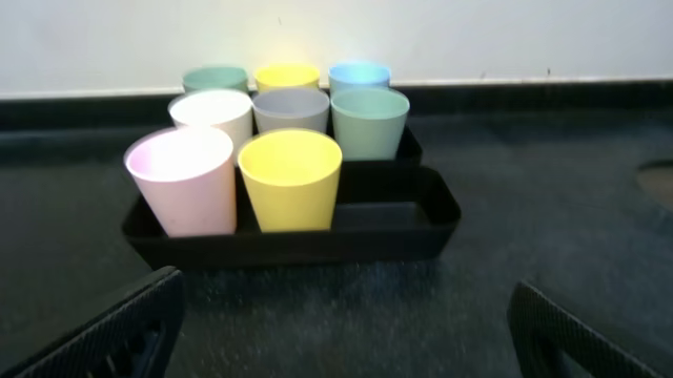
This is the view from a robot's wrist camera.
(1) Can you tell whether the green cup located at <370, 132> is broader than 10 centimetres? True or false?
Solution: false
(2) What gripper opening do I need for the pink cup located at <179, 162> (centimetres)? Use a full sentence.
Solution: To grasp the pink cup located at <179, 162>, the gripper must open about 6.6 centimetres.
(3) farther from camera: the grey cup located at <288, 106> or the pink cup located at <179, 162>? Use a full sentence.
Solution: Comparing how far the grey cup located at <288, 106> and the pink cup located at <179, 162> are from the camera, the farther is the grey cup.
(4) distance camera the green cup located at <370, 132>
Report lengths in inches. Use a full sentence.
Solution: From the lens, the green cup located at <370, 132> is about 12.4 inches away.
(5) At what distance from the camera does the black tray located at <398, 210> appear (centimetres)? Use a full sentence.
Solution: Measured from the camera, the black tray located at <398, 210> is 33.6 centimetres away.
